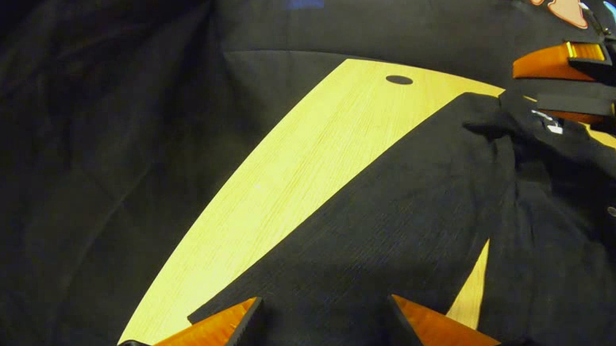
(1) which is nearer, the spot at pixel x=359, y=32 or the spot at pixel x=498, y=338
Reply in plain English.
Solution: The spot at pixel x=498, y=338 is closer.
(2) Work out whether the spot at pixel x=483, y=126 or the spot at pixel x=224, y=124 is the more distant one. Reply in plain English.
Solution: The more distant is the spot at pixel x=224, y=124.
(3) please estimate depth for the spot at pixel x=313, y=241
Reply in plain English.
Solution: 16.6cm or so.
